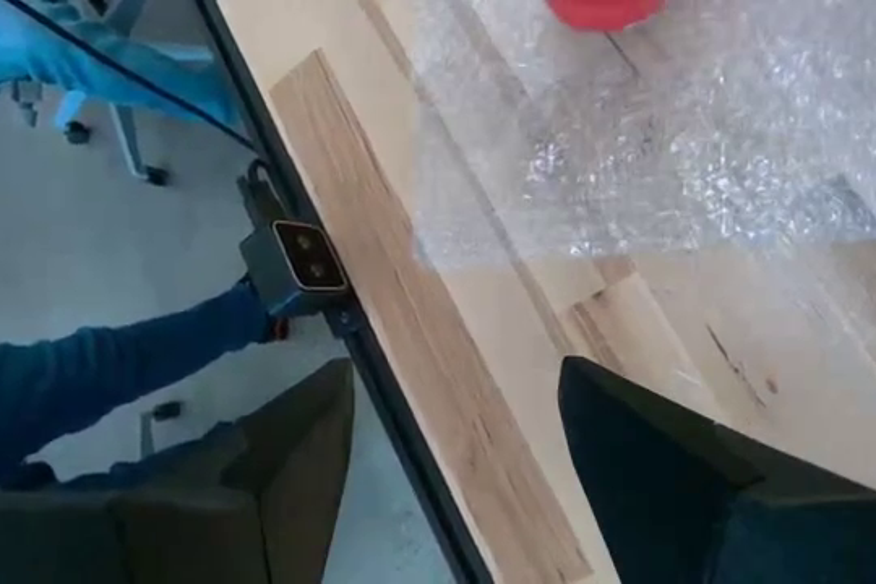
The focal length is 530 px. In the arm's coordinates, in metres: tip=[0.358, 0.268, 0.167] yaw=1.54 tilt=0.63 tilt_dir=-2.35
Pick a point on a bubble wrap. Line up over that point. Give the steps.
Bubble wrap: at (727, 124)
Going straight down, the gripper lands at: (595, 351)
Gap right in the picture ≈ 0.058 m
Gap up in the picture ≈ 0.102 m
Picture right, in the arm's axes = (cos(yaw), sin(yaw)) = (cos(1.54), sin(1.54)) = (0.031, 1.000)
Picture up, in the arm's axes = (-sin(yaw), cos(yaw)) = (-1.000, 0.031)
Move = gap right * picture right + gap up * picture up = 0.058 * (0.031, 1.000) + 0.102 * (-1.000, 0.031) = (-0.100, 0.061) m
New position = tip + move = (0.358, 0.268) + (-0.100, 0.061) = (0.258, 0.329) m
Length of the move = sqrt((-0.100)^2 + 0.061^2) = 0.117 m
Lined up before the move (within 0.02 m)? 0.117 >= 0.02, so no
